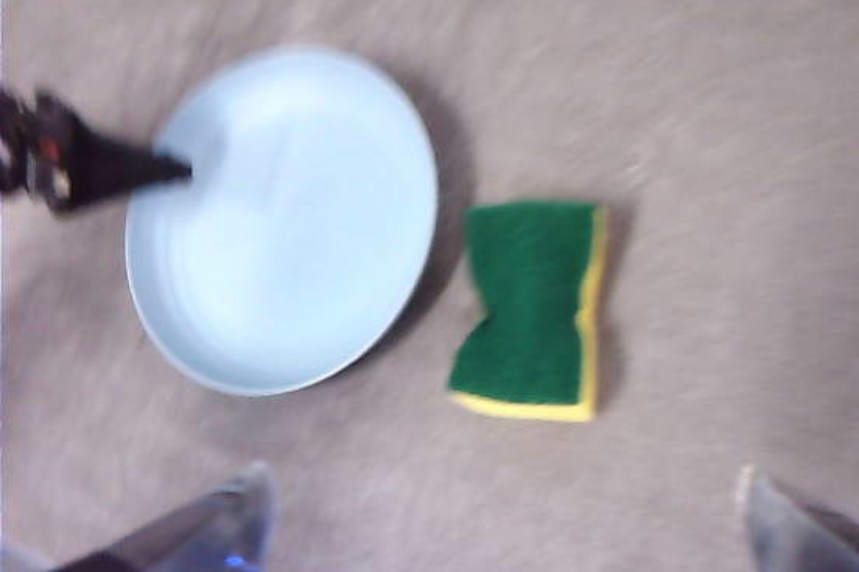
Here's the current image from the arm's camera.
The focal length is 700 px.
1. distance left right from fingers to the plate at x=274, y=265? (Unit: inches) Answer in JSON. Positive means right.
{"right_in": -5.5}
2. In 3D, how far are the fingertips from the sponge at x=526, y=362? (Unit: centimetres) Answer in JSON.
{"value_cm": 18.8}
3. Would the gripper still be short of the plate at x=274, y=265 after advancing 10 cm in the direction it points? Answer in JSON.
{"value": true}
